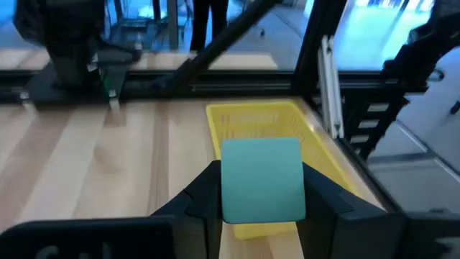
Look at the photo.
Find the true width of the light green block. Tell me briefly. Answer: Probably around 3 cm.
